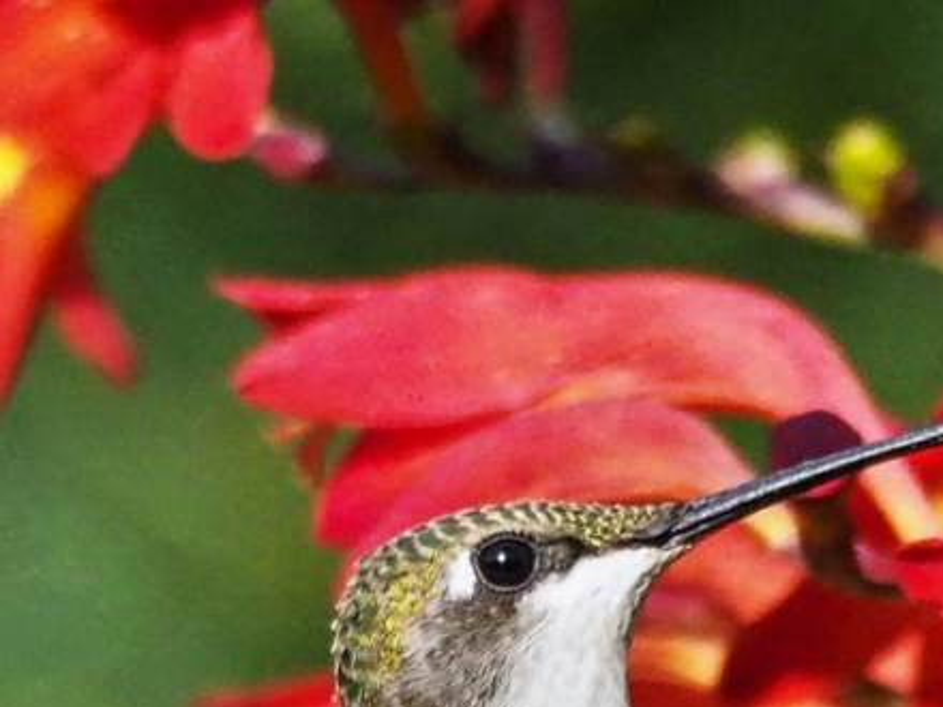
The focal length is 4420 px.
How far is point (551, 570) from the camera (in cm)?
26.8
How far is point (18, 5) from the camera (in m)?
0.26
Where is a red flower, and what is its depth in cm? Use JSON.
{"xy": [560, 442], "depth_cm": 24.0}
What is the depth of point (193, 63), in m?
0.26
